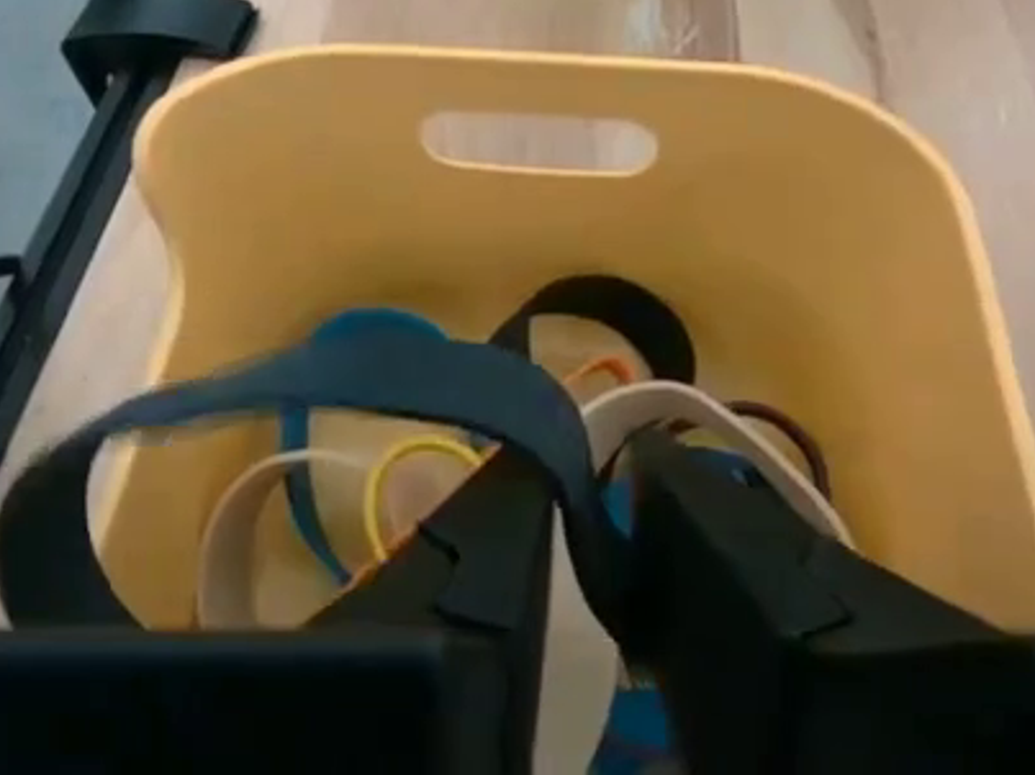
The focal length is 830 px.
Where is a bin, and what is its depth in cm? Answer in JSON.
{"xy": [789, 224], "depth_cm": 17.0}
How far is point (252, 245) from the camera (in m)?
0.18
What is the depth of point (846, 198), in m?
0.16
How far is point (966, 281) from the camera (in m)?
0.13
